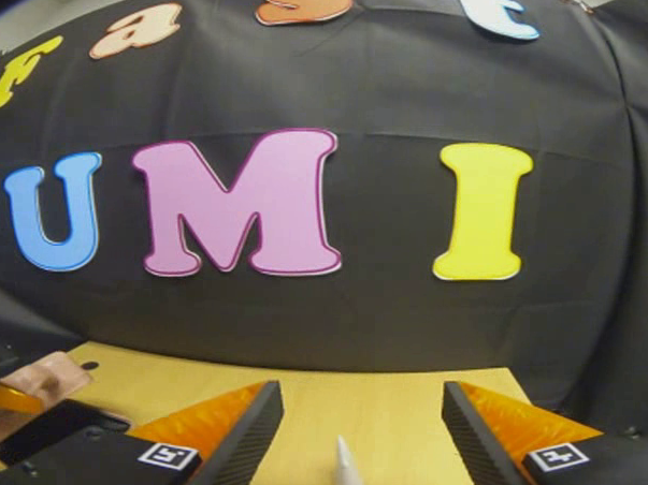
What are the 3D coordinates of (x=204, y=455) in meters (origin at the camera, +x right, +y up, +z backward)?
(-0.040, -0.071, -0.072)

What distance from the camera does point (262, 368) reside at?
2.229 feet

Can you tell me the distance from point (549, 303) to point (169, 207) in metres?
0.772

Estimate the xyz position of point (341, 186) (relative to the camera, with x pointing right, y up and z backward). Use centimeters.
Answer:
(2.6, 10.3, -51.6)

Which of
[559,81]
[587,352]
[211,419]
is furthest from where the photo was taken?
[587,352]

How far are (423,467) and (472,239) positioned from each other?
0.443 metres

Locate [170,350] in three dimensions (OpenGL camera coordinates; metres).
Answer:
(-0.373, -0.273, -0.664)

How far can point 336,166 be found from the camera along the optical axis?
50.7 centimetres

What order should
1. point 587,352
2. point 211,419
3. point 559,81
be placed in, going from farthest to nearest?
point 587,352, point 559,81, point 211,419

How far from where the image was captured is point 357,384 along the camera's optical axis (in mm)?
611

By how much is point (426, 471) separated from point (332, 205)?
511 millimetres

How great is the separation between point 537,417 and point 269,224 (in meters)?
0.502

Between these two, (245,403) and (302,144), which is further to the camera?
(302,144)

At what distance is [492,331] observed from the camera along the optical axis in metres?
0.565

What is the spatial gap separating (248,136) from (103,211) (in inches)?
14.40

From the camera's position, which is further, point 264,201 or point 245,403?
point 264,201

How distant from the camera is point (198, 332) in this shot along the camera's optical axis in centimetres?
63.3

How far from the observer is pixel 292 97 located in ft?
1.579

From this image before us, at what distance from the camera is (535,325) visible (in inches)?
21.66

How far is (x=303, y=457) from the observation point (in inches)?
16.25

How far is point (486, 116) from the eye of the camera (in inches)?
18.00

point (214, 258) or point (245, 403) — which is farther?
point (214, 258)

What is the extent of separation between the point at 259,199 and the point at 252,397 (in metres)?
0.443
